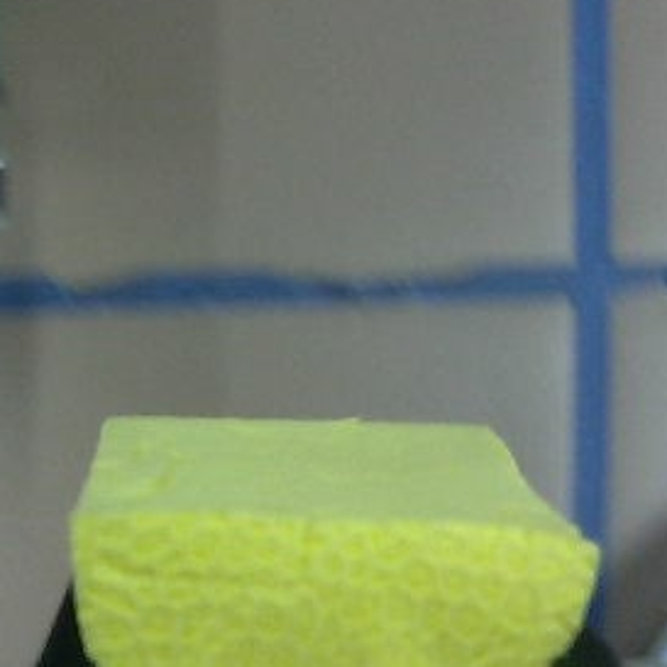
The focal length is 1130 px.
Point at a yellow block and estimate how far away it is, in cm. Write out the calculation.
Position in the image: (326, 602)
Opposite edges: (76, 601), (587, 601)
Apparent size = 587 - 76 = 511 px
Physical size ~ 5.5 cm
Depth = focal length * physical size / apparent size = 1130 * 5.5 / 511 = 12.2 cm
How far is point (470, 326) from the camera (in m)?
0.306
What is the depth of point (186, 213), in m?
0.300
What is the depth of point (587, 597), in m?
0.121
